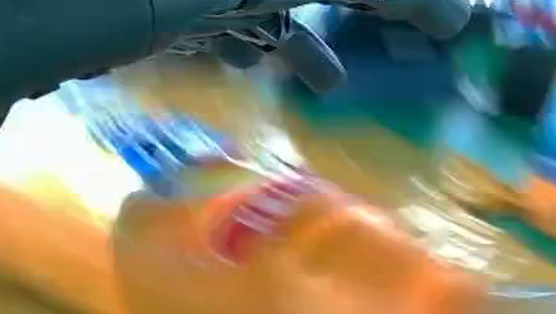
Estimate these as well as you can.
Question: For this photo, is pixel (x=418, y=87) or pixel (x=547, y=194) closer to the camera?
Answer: Pixel (x=547, y=194).

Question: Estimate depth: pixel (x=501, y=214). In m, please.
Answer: 0.384 meters.

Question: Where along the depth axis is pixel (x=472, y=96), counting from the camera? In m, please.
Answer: 0.742 meters.

